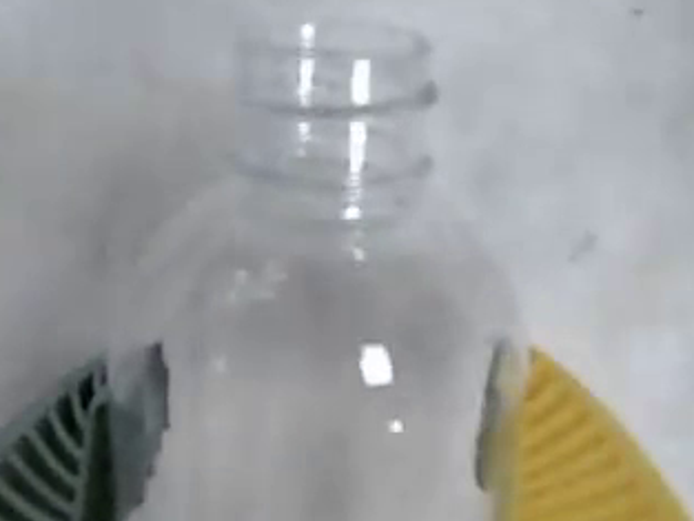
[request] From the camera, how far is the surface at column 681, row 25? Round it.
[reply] Roughly 13 centimeters from the viewpoint.
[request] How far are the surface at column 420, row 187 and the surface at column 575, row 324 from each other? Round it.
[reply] Best guess: 3 centimeters.
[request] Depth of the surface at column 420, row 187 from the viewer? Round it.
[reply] The depth is 13 centimeters.
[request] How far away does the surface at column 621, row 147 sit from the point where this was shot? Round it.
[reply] The camera is 13 centimeters from the surface at column 621, row 147.
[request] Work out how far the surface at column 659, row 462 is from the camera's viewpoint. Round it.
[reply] Roughly 14 centimeters from the viewpoint.
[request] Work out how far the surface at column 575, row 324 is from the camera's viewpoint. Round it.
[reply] 14 centimeters from the camera.
